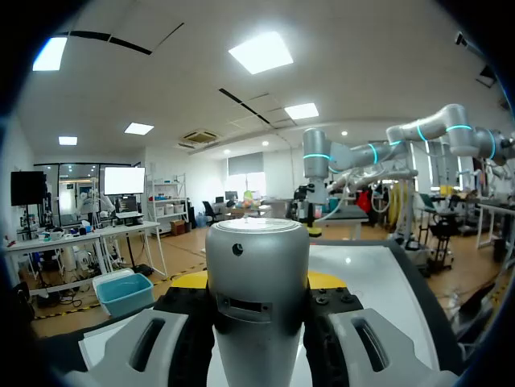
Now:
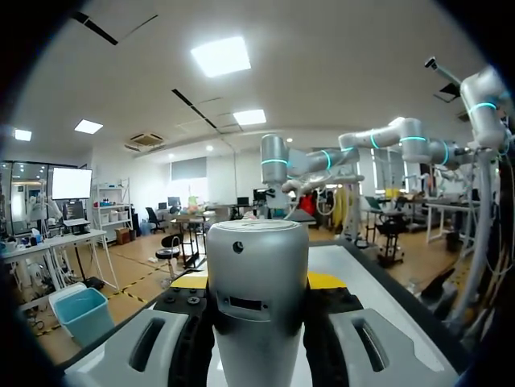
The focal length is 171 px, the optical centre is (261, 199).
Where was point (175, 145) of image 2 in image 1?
[229, 141]
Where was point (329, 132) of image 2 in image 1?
[384, 124]
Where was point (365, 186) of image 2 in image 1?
[421, 182]
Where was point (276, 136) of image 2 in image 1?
[317, 130]
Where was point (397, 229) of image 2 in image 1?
[449, 231]
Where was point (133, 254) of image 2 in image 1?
[186, 245]
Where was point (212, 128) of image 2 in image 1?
[265, 124]
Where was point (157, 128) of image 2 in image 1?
[209, 126]
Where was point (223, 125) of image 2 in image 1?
[276, 120]
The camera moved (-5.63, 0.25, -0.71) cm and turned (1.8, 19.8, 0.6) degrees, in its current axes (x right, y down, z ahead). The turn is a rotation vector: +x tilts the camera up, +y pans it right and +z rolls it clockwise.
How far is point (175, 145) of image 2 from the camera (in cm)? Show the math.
Match in image 1: (229, 141)
Lens distortion: too large to triangulate
Depth by eye ≈ 411.8 cm
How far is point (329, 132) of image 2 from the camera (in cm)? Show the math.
Match in image 1: (384, 124)
Lens distortion: too large to triangulate
Depth by eye ≈ 391.8 cm
